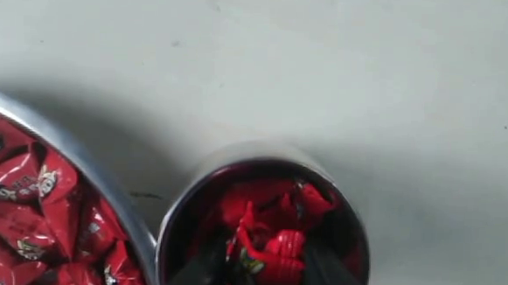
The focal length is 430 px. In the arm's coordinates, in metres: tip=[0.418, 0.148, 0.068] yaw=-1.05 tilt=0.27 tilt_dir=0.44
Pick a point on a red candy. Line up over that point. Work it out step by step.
Red candy: pixel (11, 179)
Spot straight below the gripper: (264, 269)
Gap right in the image ≈ -0.105 m
Gap up in the image ≈ 0.013 m
Image right, in the arm's axes = (cos(yaw), sin(yaw)) = (cos(-1.05), sin(-1.05)) = (0.498, -0.867)
Image up, in the arm's axes = (-sin(yaw), cos(yaw)) = (0.867, 0.498)
Move = gap right · image right + gap up · image up = -0.105 · (0.498, -0.867) + 0.013 · (0.867, 0.498) = (-0.041, 0.098) m
Goal = tip + move = (0.418, 0.148) + (-0.041, 0.098) = (0.377, 0.246) m
Length of the move = √((-0.041)² + 0.098²) = 0.106 m
Lined up to begin with (within 0.02 m)? 0.106 ≥ 0.02, so no
